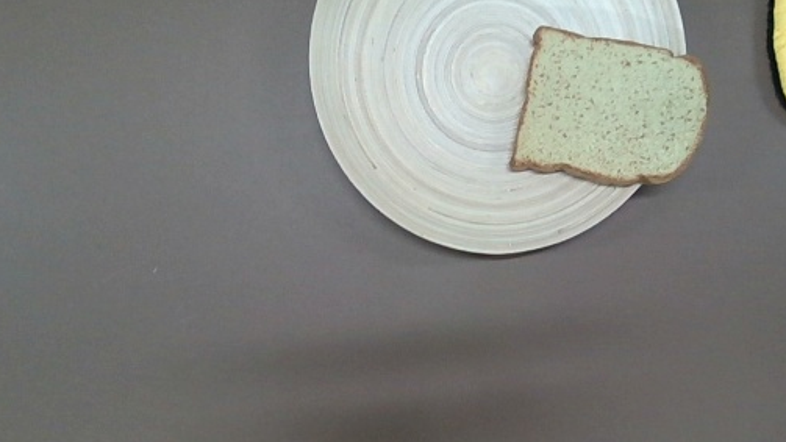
**Grasp planning: width of the bread near (614, 111)? Roughly is fine.**
It measures about 14 cm.

